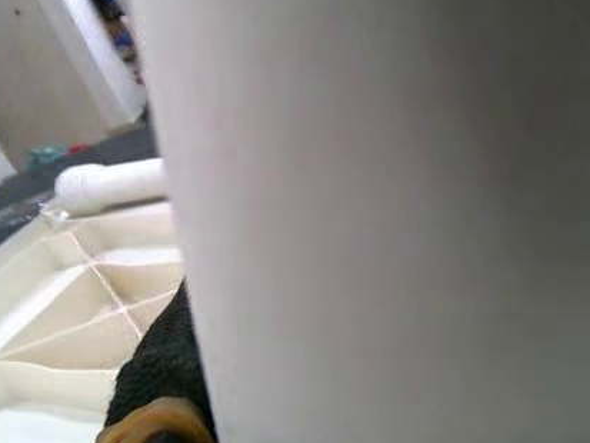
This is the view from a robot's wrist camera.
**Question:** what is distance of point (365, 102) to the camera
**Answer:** 4.4cm.

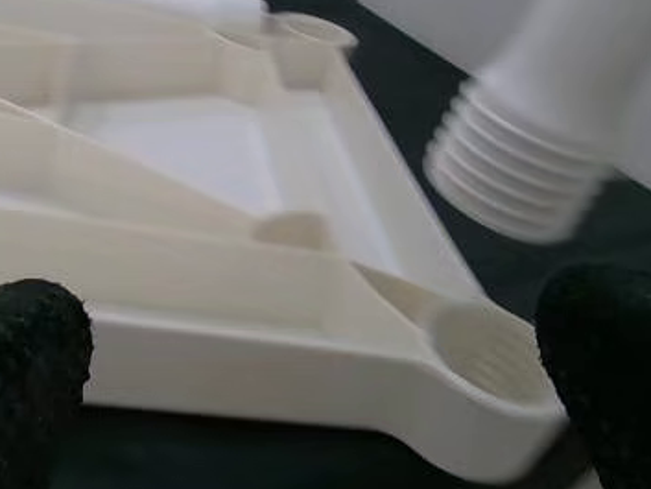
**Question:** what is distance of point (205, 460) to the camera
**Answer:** 21.5cm.

